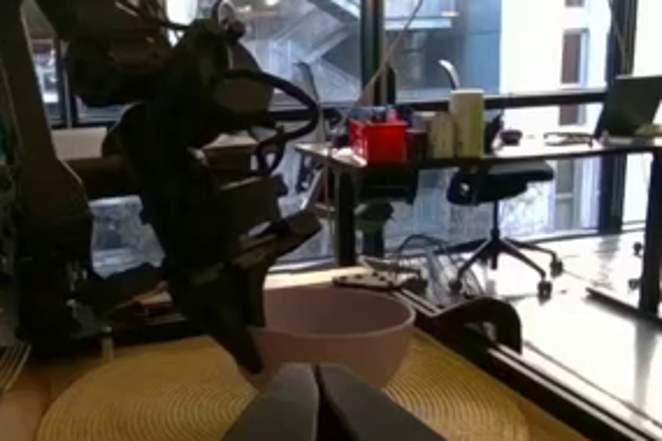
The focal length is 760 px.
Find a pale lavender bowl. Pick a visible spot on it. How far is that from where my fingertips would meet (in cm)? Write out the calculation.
Where the fingertips would meet: at (324, 394), depth: about 10.9 cm
Pale lavender bowl: at (363, 342), depth: about 52.5 cm
Forward = object depth - fingertip depth = 52.5 - 10.9 = 41.6 cm
Right of the fingertips: about 6.7 cm
Down from the fingertips: about 3.5 cm
Straight-line distance = sqrt(forward^2 + right^2 + down^2) = sqrt(41.6^2 + 6.7^2 + 3.5^2) = 42.3 cm
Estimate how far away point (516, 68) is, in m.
3.817
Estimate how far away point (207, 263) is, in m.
0.532
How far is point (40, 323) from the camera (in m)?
0.720
